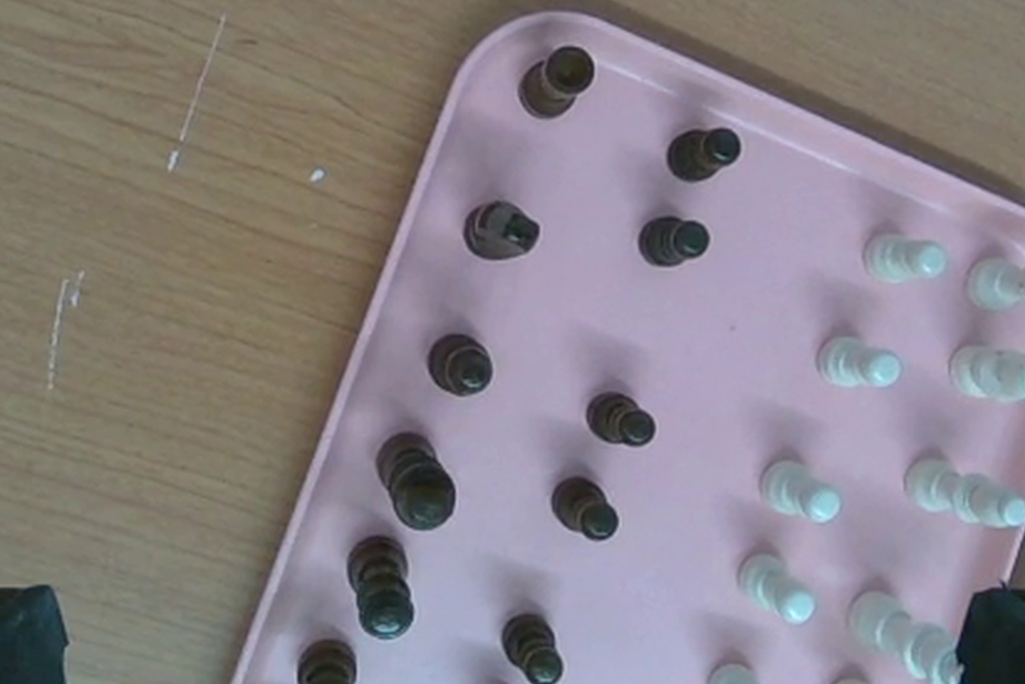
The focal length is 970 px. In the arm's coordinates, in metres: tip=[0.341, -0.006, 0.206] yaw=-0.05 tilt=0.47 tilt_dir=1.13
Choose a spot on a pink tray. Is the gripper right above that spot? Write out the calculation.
Pink tray: pixel (714, 320)
Spot straight below the gripper: (387, 421)
Offset right in the picture ≈ 0.101 m
Offset up in the picture ≈ 0.028 m
Picture right, in the arm's axes = (cos(yaw), sin(yaw)) = (cos(-0.05), sin(-0.05)) = (0.999, -0.050)
Picture up, in the arm's axes = (-sin(yaw), cos(yaw)) = (0.050, 0.999)
Move = offset right × picture right + offset up × picture up = 0.101 × (0.999, -0.050) + 0.028 × (0.050, 0.999) = (0.102, 0.023) m
Target = tip + move = (0.341, -0.006) + (0.102, 0.023) = (0.443, 0.017) m
Distance to move = √(0.102² + 0.023²) = 0.105 m
Lined up (within 0.02 m)? 0.105 ≥ 0.02, so no
